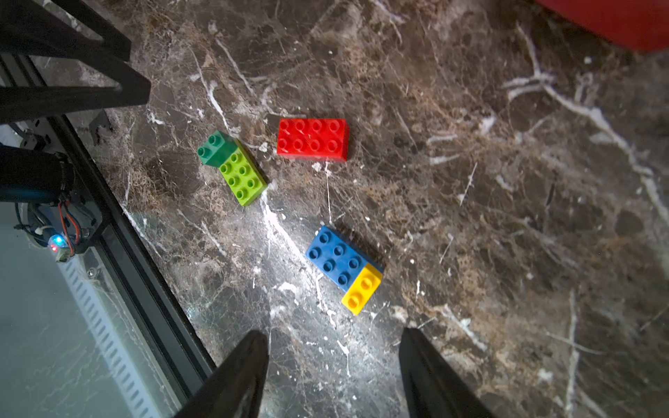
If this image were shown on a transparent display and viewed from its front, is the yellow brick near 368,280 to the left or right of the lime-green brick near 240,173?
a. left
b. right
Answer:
b
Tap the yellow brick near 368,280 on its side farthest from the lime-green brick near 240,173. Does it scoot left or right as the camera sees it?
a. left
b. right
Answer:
a
